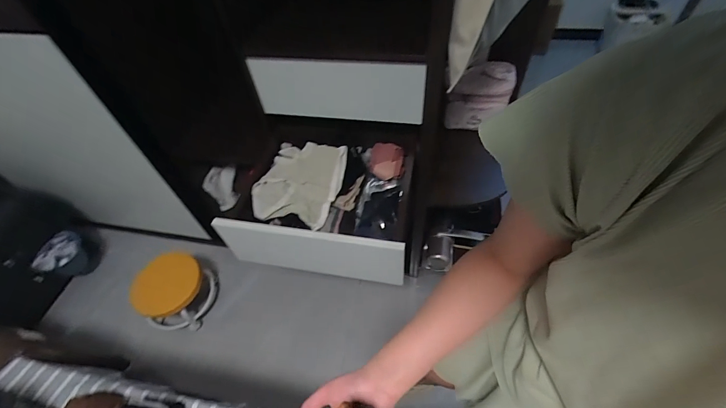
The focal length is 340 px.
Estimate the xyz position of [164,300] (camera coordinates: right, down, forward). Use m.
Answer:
(-0.743, 0.361, 1.261)

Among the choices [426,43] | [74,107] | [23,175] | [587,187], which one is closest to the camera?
[587,187]

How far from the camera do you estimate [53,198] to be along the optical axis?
1.557 metres

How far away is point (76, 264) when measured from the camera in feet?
4.758

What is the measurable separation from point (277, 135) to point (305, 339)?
0.970m

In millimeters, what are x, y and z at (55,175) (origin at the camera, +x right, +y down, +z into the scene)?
(-1294, -120, 1419)

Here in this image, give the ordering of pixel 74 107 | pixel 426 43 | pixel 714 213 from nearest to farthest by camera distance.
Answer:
pixel 714 213
pixel 426 43
pixel 74 107

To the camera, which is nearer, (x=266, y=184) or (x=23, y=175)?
(x=266, y=184)

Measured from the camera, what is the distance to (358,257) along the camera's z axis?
0.802m

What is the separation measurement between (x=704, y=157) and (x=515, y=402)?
1.369 ft

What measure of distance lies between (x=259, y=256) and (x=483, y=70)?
3.090ft

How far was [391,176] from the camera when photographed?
973 mm

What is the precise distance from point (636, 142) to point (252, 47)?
34.73 inches

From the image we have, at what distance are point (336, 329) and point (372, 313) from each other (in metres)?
0.184

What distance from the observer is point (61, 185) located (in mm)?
1473

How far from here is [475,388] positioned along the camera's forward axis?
60.2 centimetres

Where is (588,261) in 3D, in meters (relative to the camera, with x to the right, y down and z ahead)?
(0.149, 0.038, 0.223)

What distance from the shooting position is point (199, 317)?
55.70 inches

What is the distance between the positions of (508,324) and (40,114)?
1.498 m

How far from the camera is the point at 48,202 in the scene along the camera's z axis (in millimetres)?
1552

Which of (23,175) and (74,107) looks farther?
(23,175)

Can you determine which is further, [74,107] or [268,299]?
[268,299]

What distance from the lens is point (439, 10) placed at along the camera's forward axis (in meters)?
0.627
